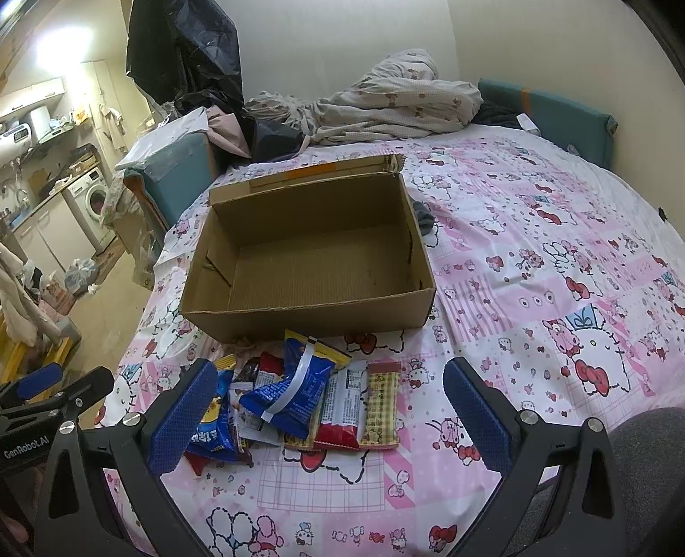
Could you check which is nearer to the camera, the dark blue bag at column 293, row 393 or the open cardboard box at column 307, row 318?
dark blue bag
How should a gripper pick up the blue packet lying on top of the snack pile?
Pinch it gently by its wrapper and lift it straight up, so the contents aren't crushed and the packets beneath aren't disturbed.
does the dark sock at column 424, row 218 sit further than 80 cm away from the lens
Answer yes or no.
no
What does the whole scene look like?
A bed with a pink and white cartoon-cat sheet holds an empty cardboard box and a pile of wrapped snacks, with two gripper jaws in the foreground. Rumpled bedding lies at the far end of the bed. On the left, a cluttered area with a white front-loading washing machine is visible.
